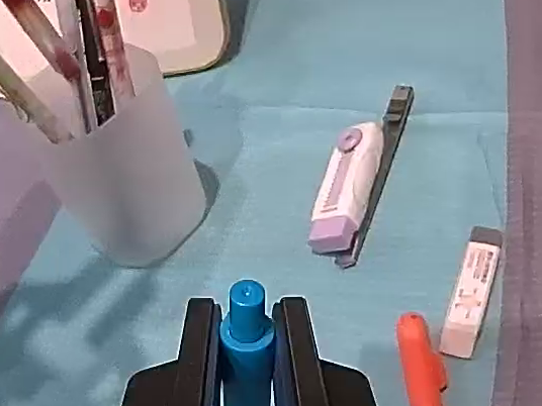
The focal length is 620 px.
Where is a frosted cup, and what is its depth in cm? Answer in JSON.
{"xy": [127, 179], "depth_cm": 28.2}
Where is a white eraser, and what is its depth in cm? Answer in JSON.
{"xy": [464, 311], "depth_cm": 25.3}
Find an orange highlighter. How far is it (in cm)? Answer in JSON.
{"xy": [420, 361], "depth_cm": 24.1}
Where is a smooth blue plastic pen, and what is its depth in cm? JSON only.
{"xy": [246, 329], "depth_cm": 10.8}
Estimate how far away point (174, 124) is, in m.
0.297
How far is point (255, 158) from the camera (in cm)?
36.1
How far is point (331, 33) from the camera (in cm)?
42.7
